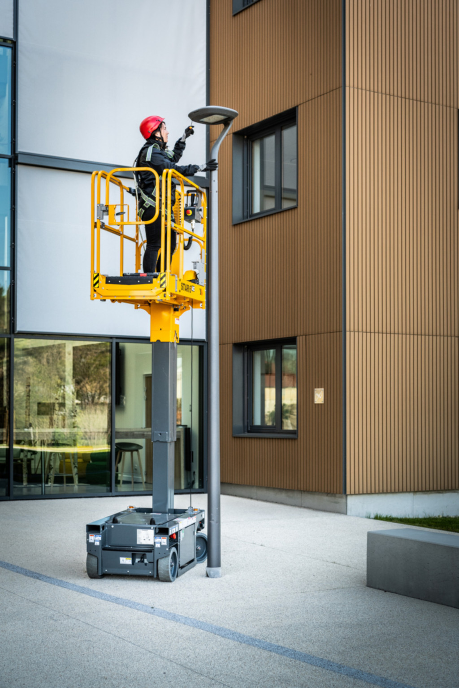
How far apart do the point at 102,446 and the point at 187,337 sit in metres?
2.73

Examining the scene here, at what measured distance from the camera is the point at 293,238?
1337 centimetres

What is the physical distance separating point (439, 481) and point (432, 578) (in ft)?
21.4

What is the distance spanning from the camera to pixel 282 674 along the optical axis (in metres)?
4.90

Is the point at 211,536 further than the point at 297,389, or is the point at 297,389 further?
the point at 297,389

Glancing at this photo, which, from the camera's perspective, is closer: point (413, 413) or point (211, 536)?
point (211, 536)

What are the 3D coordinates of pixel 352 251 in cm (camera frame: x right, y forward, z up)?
(190, 1223, 143)

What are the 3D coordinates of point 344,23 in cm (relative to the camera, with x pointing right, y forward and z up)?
(181, 1245, 504)

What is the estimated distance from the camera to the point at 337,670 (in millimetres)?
4980

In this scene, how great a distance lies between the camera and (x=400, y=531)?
718cm

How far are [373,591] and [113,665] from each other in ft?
9.46

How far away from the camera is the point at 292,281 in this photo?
13.4m

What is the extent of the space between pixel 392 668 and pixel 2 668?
2.47m

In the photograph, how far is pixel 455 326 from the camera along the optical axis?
1340 centimetres

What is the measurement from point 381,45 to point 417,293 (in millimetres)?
4067

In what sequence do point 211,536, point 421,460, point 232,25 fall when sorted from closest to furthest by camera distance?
point 211,536 < point 421,460 < point 232,25

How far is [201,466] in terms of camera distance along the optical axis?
50.7 feet

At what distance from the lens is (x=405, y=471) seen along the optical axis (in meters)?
12.5

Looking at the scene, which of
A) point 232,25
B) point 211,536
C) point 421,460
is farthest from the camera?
point 232,25

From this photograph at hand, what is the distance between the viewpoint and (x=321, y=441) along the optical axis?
12375 millimetres

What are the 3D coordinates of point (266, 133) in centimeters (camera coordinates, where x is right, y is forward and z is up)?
(69, 1467, 390)

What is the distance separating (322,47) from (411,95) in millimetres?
1698
